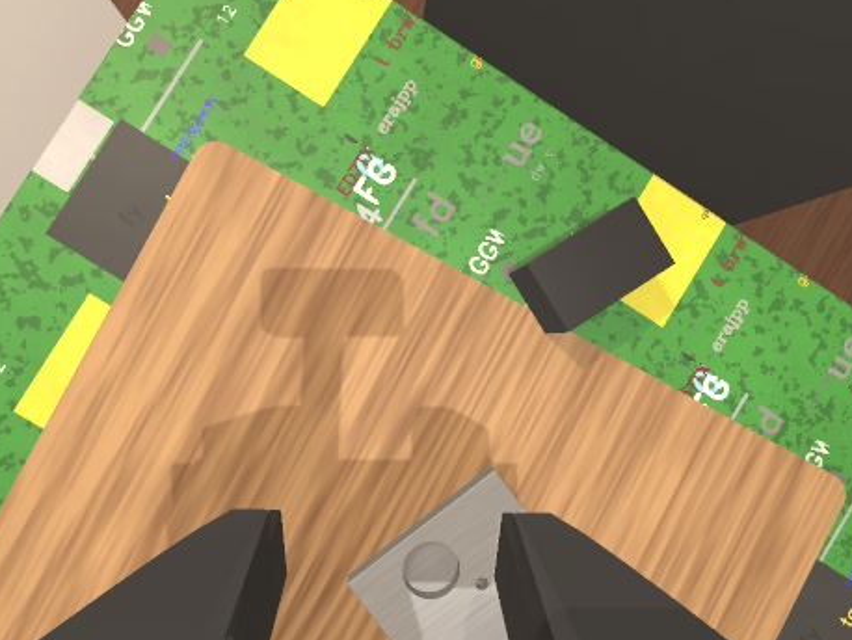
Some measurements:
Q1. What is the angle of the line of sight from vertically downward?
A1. About 7°.

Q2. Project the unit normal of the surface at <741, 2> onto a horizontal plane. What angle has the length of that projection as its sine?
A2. About 90°.

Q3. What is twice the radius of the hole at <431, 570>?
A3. About 2.7 centimetres.

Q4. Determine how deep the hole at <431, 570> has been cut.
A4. About 0.6 centimetres.

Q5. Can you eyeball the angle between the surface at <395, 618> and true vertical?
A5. About 90°.

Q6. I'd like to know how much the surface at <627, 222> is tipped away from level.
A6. About 0°.

